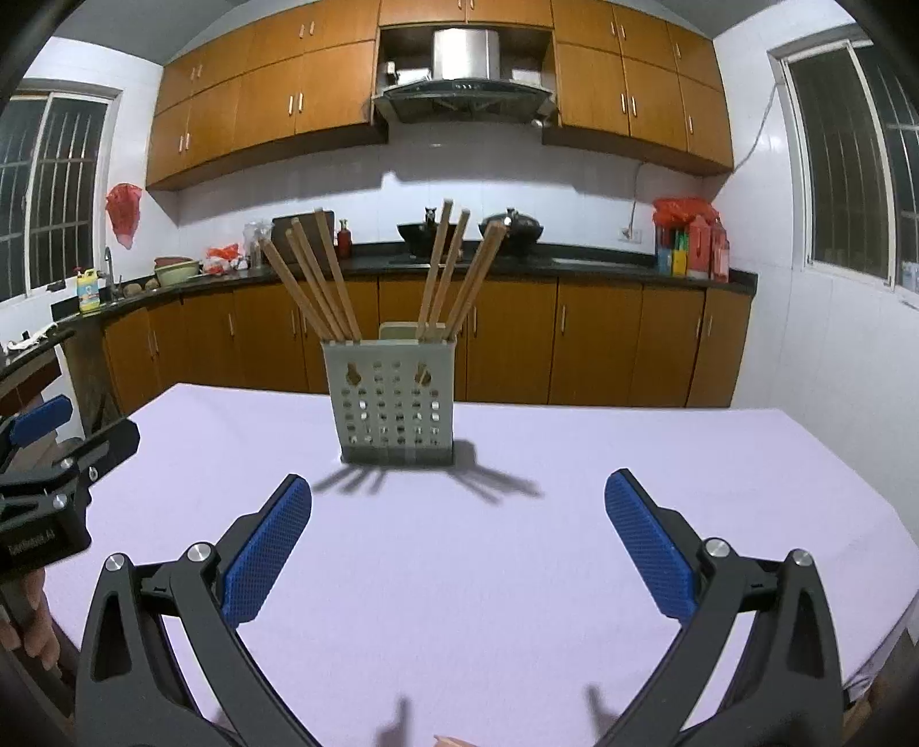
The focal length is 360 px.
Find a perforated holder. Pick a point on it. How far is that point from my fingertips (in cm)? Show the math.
Where the fingertips would meet: at (461, 471), depth ≈ 12.9 cm
Perforated holder: at (390, 387), depth ≈ 34.9 cm
Forward = object depth − fingertip depth = 34.9 − 12.9 = 22.0 cm
Right of the fingertips ≈ -6.9 cm
Down from the fingertips ≈ -2.2 cm
Distance = √(forward² + right² + down²) = √(22.0² + (-6.9)² + (-2.2)²) = 23.2 cm
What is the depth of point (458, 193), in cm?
182.9
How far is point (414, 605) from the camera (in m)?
0.217
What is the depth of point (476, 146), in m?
1.731
